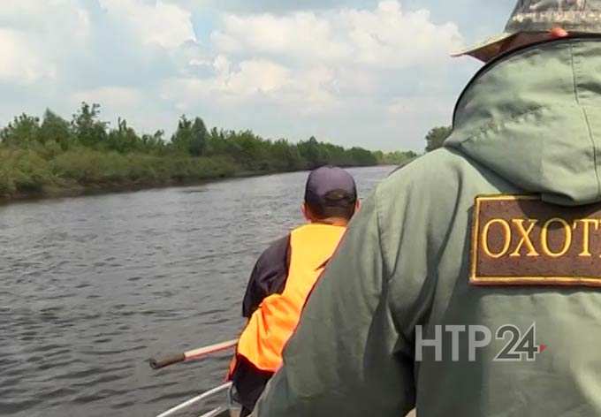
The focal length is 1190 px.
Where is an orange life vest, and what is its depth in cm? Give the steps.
Pixel: (292, 296)
Edge pixels: (253, 363), (327, 225)
Size in the image = sqrt((327 - 253)**2 + (363 - 225)**2) = 157 px
Actual size ~ 49.9 cm
Depth = focal length * actual size / size in the image = 1190 * 49.9 / 157 = 378.2 cm
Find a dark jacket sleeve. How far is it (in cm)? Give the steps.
Pixel: (268, 276)
Edge pixels: (244, 316), (289, 235)
Size in the image = sqrt((289 - 244)**2 + (316 - 235)**2) = 93 px
Actual size ~ 30.2 cm
Depth = focal length * actual size / size in the image = 1190 * 30.2 / 93 = 386.4 cm
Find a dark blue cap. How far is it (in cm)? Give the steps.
Pixel: (330, 187)
Edge pixels: (306, 187), (356, 187)
Size in the image = 356 - 306 = 50 px
Actual size ~ 16.6 cm
Depth = focal length * actual size / size in the image = 1190 * 16.6 / 50 = 395.1 cm
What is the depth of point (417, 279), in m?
2.220
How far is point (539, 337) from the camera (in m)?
2.166
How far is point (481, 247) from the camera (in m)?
2.183
